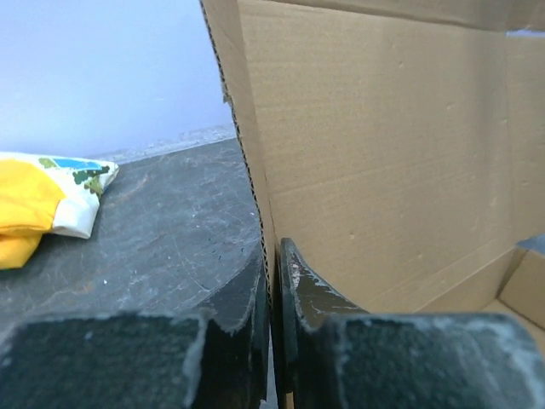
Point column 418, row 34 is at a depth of 201 millimetres.
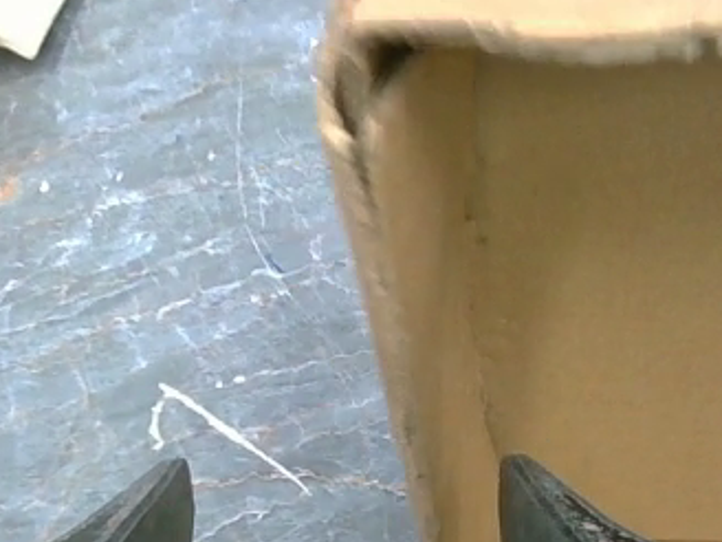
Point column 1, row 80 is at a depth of 414 millimetres.
